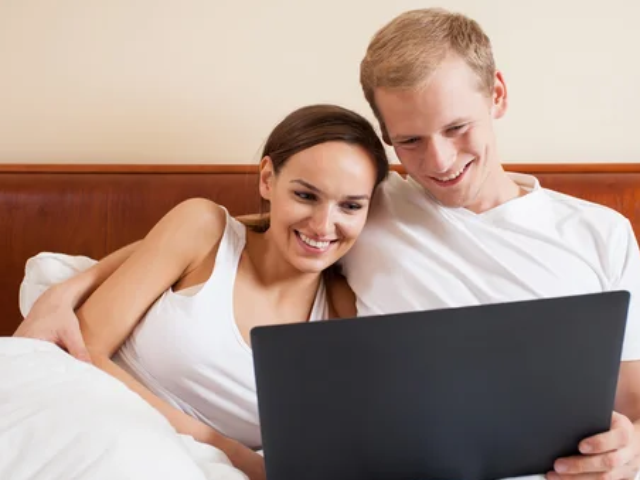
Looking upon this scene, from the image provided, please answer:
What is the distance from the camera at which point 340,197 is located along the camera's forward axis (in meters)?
1.36

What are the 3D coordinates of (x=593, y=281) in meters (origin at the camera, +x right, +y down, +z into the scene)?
(0.50, 0.07, 1.44)

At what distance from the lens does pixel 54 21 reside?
1.98m

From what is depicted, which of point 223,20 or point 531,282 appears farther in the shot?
point 223,20

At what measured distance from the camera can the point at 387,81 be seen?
134 centimetres

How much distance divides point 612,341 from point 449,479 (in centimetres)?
29

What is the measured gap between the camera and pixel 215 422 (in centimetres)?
146

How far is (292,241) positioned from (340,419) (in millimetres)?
445

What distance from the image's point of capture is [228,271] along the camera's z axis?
1.47 m

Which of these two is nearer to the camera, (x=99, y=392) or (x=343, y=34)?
(x=99, y=392)

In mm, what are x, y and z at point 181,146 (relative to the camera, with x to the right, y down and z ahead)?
(-340, -231, 1995)

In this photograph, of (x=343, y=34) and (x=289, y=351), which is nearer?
(x=289, y=351)

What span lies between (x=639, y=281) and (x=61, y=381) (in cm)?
100

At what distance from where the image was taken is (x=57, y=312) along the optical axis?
141cm

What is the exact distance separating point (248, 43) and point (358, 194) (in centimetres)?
75

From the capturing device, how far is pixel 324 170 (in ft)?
4.43

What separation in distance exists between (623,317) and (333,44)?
3.75 ft

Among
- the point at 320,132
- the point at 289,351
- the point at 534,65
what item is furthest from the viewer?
the point at 534,65

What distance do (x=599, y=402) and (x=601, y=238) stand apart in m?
0.47

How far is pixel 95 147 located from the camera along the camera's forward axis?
2.00 meters

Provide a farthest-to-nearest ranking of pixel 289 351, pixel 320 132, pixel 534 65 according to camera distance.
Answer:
pixel 534 65 → pixel 320 132 → pixel 289 351

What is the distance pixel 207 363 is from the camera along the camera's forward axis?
1.41m

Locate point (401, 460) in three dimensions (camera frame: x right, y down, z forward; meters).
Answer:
(0.11, 0.30, 1.07)
